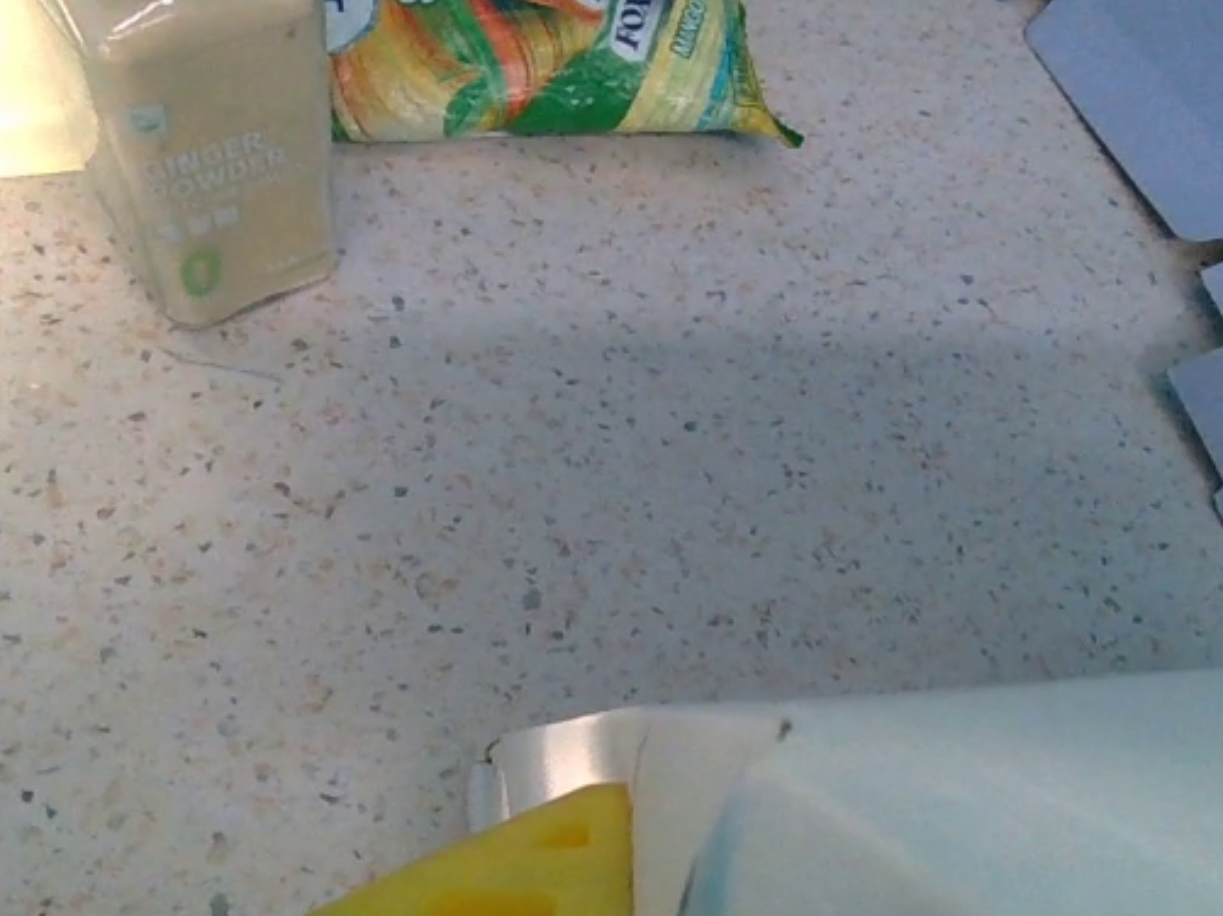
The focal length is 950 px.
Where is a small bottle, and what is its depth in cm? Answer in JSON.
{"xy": [188, 13], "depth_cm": 15.2}
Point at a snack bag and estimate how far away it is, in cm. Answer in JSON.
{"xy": [471, 23], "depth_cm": 24.8}
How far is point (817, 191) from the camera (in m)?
0.29
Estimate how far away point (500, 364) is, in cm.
23.8
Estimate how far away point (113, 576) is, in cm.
19.5
